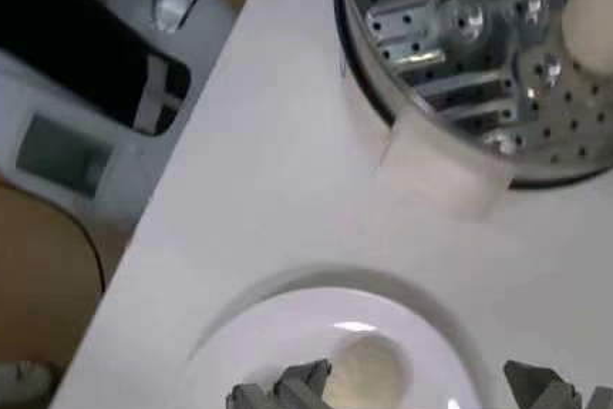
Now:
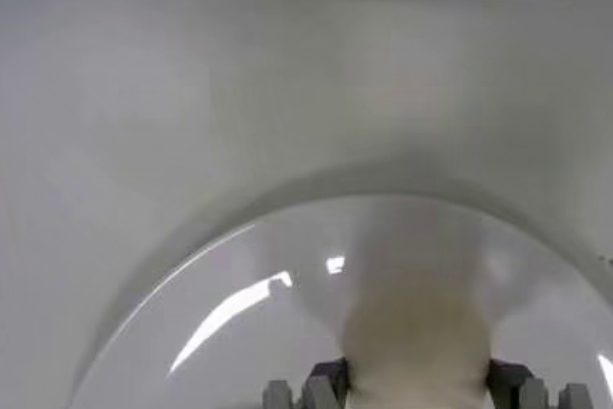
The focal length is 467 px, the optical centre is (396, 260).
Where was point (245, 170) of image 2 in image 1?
[341, 245]
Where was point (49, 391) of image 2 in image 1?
[207, 324]
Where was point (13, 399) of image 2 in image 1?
[189, 322]
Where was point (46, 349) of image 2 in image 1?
[212, 303]
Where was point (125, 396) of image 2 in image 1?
[248, 340]
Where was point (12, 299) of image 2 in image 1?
[205, 272]
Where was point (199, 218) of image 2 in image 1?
[310, 262]
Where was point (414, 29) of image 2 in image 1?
[452, 200]
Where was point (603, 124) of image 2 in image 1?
[536, 282]
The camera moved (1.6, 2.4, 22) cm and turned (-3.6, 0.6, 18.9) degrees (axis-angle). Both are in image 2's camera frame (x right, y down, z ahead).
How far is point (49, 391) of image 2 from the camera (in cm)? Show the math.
Same point in image 1: (207, 324)
Lens distortion: small
Corrected for the turn = (207, 324) rotated by (3.6, -0.6, -18.9) degrees = (229, 353)
Disparity in x = 229 - 49 = 180 px
Pixels from centre = 229 - 396 = -167 px
Depth = (focal length * move right - pixels from centre * move ahead) / disparity = (467 * 1.6 - (-167) * 22) / 180 = (747.2 - (-3674)) / 180 = 4421.2 / 180 = 24.6 cm
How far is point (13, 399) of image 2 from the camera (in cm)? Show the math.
Same point in image 1: (189, 322)
Lens distortion: small
Corrected for the turn = (189, 322) rotated by (3.6, -0.6, -18.9) degrees = (212, 357)
Disparity in x = 212 - 13 = 199 px
Pixels from centre = 212 - 396 = -184 px
Depth = (focal length * move right - pixels from centre * move ahead) / disparity = (467 * 1.6 - (-184) * 22) / 199 = (747.2 - (-4048)) / 199 = 4795.2 / 199 = 24.1 cm
